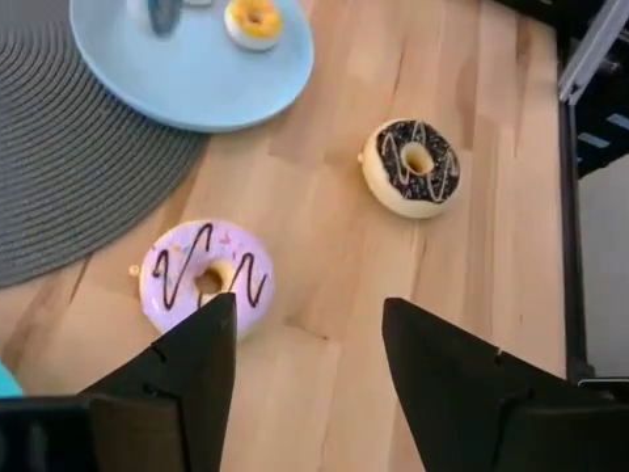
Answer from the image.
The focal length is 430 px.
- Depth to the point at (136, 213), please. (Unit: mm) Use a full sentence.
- The z-distance from the camera to the point at (136, 213) is 280 millimeters.
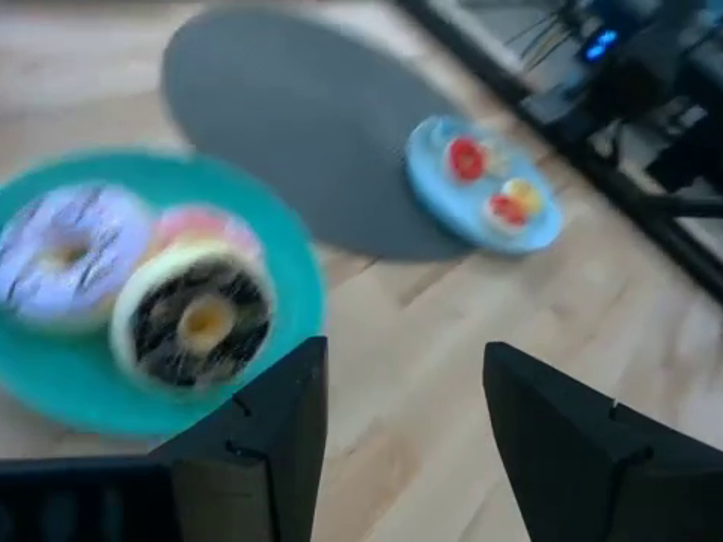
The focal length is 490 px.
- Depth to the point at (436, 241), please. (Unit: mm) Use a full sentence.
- The z-distance from the camera to the point at (436, 241) is 444 millimeters.
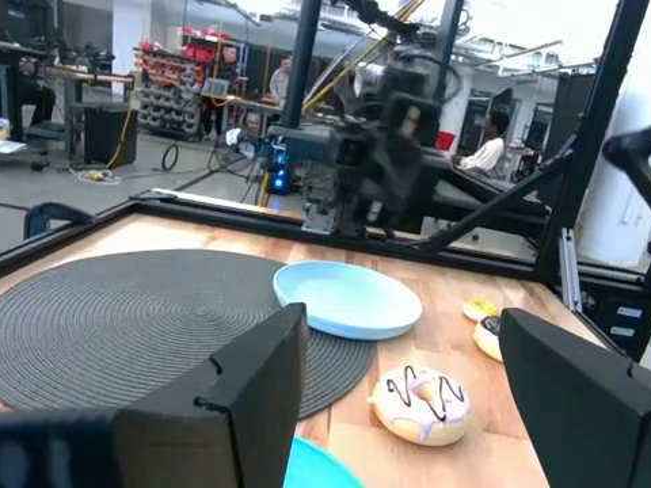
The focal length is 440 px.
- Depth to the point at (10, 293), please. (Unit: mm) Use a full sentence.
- The z-distance from the camera to the point at (10, 293) is 459 millimeters.
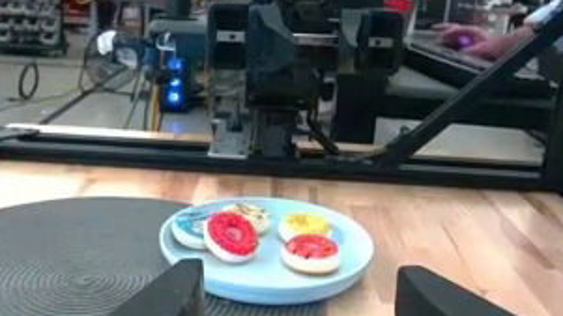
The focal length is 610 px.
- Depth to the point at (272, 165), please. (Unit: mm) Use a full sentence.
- The z-distance from the camera to the point at (272, 165) is 759 millimeters.
